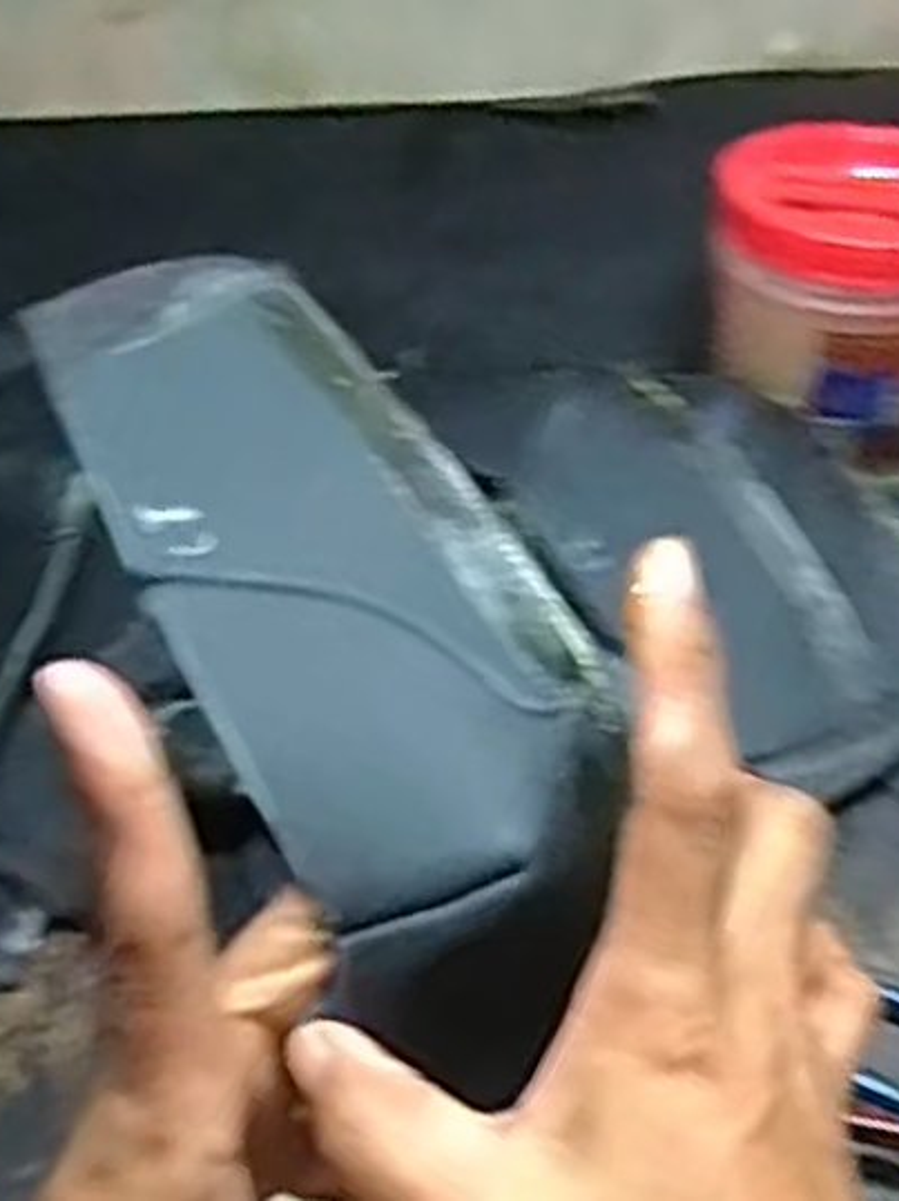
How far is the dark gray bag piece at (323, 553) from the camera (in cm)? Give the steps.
Edges: (173, 261), (511, 879)
Actual span: about 15.5 cm
Span in the image = sqrt((511 - 173)^2 + (879 - 261)^2) = 704 px
Focal length: about 1500 px
Distance = focal length * actual span / span in the image = 1500 * 15.5 / 704 = 33.0 cm
